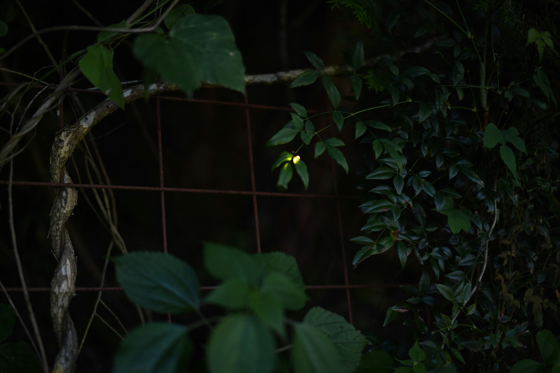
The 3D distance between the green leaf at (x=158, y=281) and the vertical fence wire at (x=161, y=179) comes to 12.9 inches.
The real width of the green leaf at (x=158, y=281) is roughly 2.3 inches.
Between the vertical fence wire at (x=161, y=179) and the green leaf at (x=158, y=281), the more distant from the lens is the vertical fence wire.
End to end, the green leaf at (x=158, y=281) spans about 3.8 inches.
